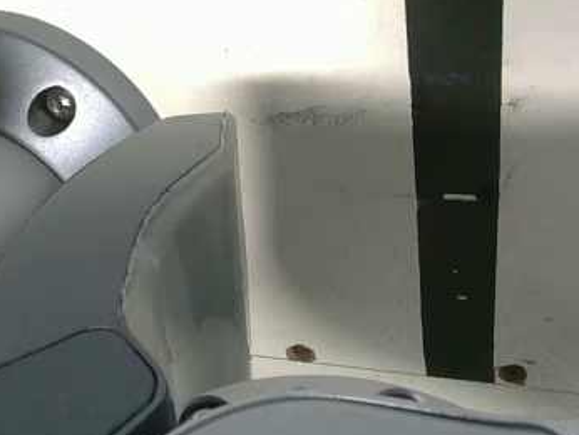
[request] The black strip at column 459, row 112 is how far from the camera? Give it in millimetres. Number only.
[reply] 156
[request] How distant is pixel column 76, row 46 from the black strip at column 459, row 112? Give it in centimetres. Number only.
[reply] 9.8
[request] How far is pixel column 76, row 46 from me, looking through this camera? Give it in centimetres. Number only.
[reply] 16.4
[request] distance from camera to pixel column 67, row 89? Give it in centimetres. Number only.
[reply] 16.1
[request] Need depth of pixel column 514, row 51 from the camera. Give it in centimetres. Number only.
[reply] 14.5
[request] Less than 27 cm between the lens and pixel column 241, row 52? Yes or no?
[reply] Yes
